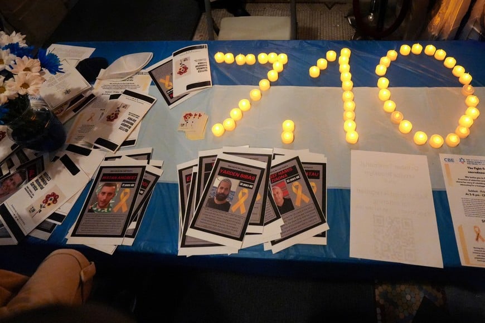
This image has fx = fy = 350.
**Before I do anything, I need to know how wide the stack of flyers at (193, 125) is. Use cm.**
Approximately 7.9 centimetres

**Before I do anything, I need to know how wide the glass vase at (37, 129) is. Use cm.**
Approximately 15.8 centimetres

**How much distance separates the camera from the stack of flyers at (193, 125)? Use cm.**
Approximately 96.0 centimetres

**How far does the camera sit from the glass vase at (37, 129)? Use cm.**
Approximately 86.6 centimetres

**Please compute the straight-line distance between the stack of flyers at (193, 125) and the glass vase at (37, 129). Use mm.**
Approximately 388 millimetres

